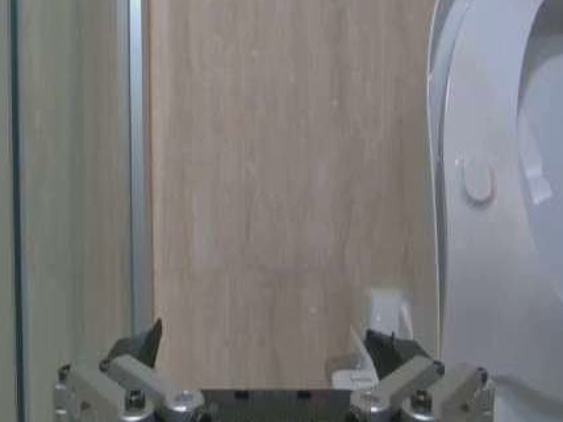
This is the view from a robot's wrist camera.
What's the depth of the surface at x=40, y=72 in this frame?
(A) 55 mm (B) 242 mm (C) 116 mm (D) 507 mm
(D) 507 mm
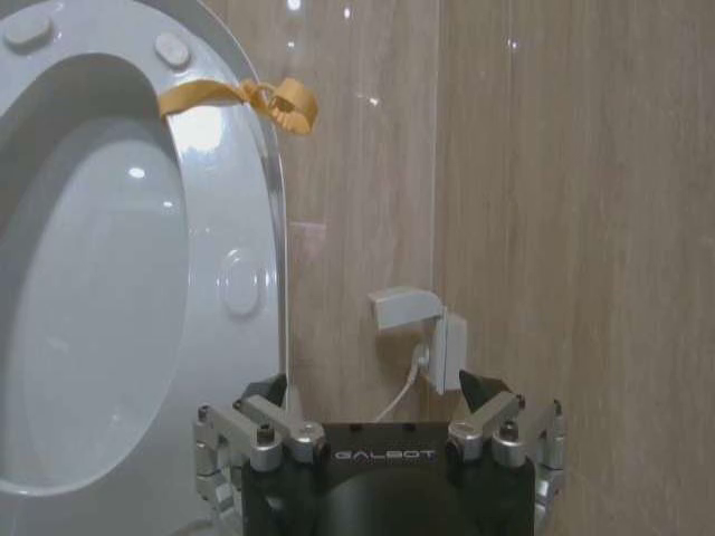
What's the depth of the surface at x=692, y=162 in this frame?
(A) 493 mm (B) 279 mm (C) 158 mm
(B) 279 mm
